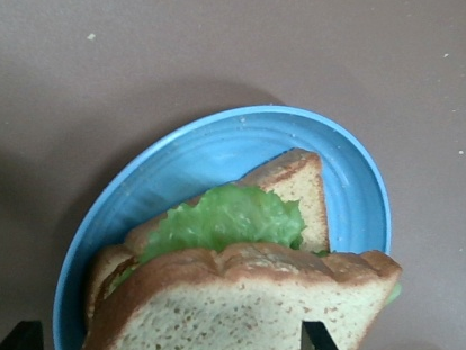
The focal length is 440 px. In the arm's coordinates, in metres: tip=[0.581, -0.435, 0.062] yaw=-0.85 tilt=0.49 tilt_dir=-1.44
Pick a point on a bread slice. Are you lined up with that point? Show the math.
Bread slice: pixel (193, 344)
Spot straight below the gripper: (171, 326)
Offset right in the image ≈ 0.008 m
Offset up in the image ≈ -0.012 m
Image right, in the arm's axes = (cos(yaw), sin(yaw)) = (cos(-0.85), sin(-0.85)) = (0.660, -0.751)
Image up, in the arm's axes = (-sin(yaw), cos(yaw)) = (0.751, 0.660)
Move = offset right · image right + offset up · image up = 0.008 · (0.660, -0.751) + (-0.012) · (0.751, 0.660) = (-0.004, -0.014) m
Target = tip + move = (0.581, -0.435) + (-0.004, -0.014) = (0.577, -0.449) m
Distance to move = √((-0.004)² + (-0.014)²) = 0.015 m
Lined up (within 0.02 m)? 0.015 < 0.02, so yes
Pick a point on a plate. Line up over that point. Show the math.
Plate: pixel (223, 145)
Spot straight below the gripper: (171, 326)
Offset right in the image ≈ 0.051 m
Offset up in the image ≈ 0.048 m
Image right, in the arm's axes = (cos(yaw), sin(yaw)) = (cos(-0.85), sin(-0.85)) = (0.660, -0.751)
Image up, in the arm's axes = (-sin(yaw), cos(yaw)) = (0.751, 0.660)
Move = offset right · image right + offset up · image up = 0.051 · (0.660, -0.751) + 0.048 · (0.751, 0.660) = (0.070, -0.007) m
Target = tip + move = (0.581, -0.435) + (0.070, -0.007) = (0.651, -0.442) m
Distance to move = √(0.070² + (-0.007)²) = 0.070 m
Lined up before moving (within 0.02 m)? 0.070 ≥ 0.02, so no
